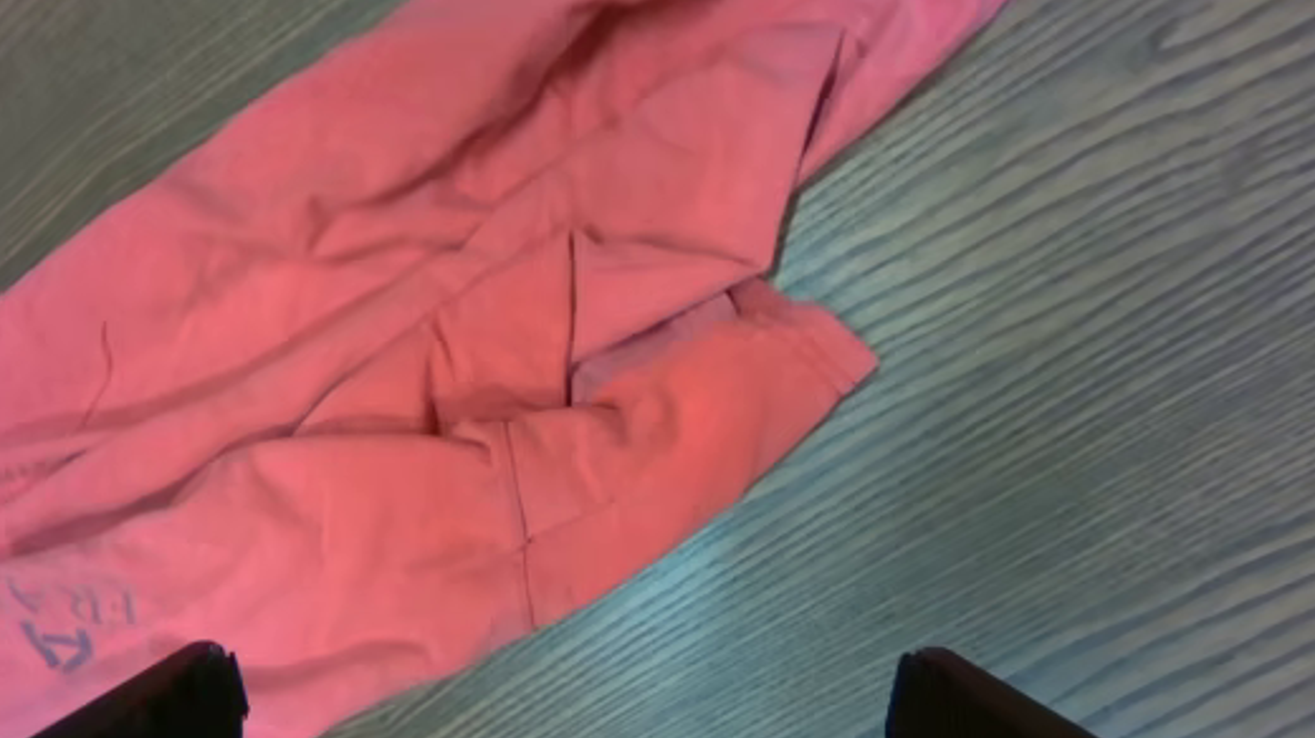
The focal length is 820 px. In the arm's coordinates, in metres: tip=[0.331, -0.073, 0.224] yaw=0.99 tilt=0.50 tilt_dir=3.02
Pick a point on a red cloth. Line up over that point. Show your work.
Red cloth: pixel (405, 367)
Spot straight below the gripper: (705, 491)
Offset right in the image ≈ -0.126 m
Offset up in the image ≈ 0.048 m
Image right, in the arm's axes = (cos(yaw), sin(yaw)) = (cos(0.99), sin(0.99)) = (0.549, 0.836)
Image up, in the arm's axes = (-sin(yaw), cos(yaw)) = (-0.836, 0.549)
Move = offset right × image right + offset up × image up = -0.126 × (0.549, 0.836) + 0.048 × (-0.836, 0.549) = (-0.109, -0.079) m
New position = tip + move = (0.331, -0.073) + (-0.109, -0.079) = (0.222, -0.152) m
Length of the move = √((-0.109)² + (-0.079)²) = 0.135 m
Already lined up (within 0.02 m)? 0.135 ≥ 0.02, so no
